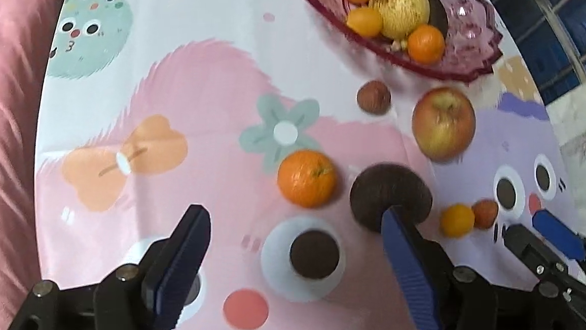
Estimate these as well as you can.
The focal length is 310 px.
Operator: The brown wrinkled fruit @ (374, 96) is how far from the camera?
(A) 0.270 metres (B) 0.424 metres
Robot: A
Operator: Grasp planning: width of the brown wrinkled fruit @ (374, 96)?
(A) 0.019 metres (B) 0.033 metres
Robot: B
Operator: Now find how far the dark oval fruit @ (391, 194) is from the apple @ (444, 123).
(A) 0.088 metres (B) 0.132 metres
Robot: A
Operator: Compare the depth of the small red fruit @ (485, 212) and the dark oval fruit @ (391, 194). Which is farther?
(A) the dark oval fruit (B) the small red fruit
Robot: B
